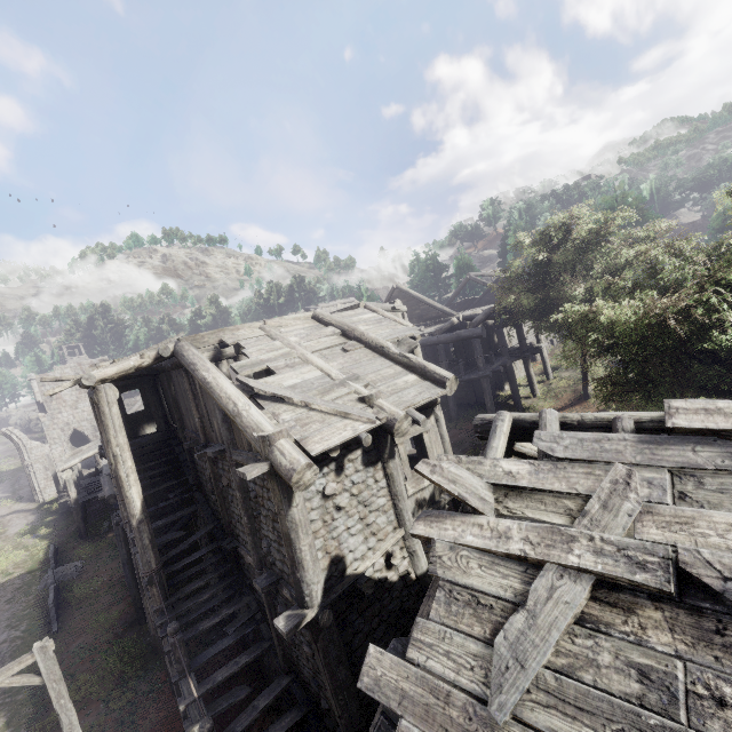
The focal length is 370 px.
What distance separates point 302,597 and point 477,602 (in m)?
4.48

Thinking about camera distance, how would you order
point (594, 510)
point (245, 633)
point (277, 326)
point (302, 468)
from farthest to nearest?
point (277, 326)
point (245, 633)
point (302, 468)
point (594, 510)

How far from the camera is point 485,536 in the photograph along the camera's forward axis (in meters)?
3.98

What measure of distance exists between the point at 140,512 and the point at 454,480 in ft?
29.6

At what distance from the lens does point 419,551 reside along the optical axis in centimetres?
866

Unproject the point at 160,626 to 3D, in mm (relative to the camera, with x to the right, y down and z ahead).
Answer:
(-5487, 6954, 9781)

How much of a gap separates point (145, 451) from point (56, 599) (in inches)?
440

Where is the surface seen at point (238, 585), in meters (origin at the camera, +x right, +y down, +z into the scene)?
(-3.67, 6.31, 10.55)

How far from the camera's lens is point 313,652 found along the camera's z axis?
7527 mm

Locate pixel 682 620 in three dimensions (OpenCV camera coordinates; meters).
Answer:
(2.41, 1.94, 2.79)

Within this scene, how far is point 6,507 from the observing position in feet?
102

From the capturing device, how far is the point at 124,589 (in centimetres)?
1803

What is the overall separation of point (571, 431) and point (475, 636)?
96.2 inches

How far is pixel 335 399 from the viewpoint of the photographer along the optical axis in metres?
8.55

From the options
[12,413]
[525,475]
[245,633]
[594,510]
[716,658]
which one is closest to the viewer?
[716,658]

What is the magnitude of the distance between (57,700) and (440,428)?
11.3m

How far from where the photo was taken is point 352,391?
8859mm

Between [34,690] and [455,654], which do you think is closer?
[455,654]

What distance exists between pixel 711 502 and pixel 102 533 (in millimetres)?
30899

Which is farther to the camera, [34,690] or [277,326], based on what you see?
[34,690]

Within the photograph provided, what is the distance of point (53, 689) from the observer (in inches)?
338

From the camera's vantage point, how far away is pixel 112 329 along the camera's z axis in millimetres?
72500

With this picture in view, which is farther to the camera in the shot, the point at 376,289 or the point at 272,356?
the point at 376,289
